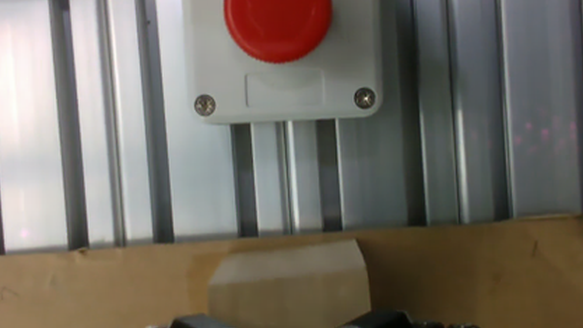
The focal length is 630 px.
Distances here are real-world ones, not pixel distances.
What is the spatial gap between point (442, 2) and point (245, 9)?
0.423 ft

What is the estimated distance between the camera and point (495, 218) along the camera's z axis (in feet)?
0.960

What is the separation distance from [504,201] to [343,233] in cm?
7.6

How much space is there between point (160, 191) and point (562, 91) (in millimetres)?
192

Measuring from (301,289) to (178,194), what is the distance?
89 mm

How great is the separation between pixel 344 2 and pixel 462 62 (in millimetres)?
94

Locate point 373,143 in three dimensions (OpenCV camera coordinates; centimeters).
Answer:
(3.8, -1.0, 29.2)

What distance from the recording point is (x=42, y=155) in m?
0.296

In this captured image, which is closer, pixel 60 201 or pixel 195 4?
pixel 195 4

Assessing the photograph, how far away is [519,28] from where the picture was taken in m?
0.287

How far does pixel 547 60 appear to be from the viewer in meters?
0.287

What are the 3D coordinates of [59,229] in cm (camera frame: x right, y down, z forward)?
(-10.8, 3.1, 29.8)

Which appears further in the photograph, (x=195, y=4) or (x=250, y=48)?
(x=195, y=4)

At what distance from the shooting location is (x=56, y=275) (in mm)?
295

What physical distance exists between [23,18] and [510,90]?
22.7cm

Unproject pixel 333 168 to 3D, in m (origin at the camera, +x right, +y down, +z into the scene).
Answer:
(0.020, 0.002, 0.294)

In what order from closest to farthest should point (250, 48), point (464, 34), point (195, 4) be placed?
1. point (250, 48)
2. point (195, 4)
3. point (464, 34)

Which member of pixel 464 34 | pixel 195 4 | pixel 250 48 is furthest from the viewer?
pixel 464 34

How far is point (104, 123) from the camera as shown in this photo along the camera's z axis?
0.295 m

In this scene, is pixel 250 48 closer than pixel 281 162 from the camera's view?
Yes

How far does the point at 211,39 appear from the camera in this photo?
8.68 inches

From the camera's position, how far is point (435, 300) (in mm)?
290

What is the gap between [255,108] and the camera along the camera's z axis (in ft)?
0.735
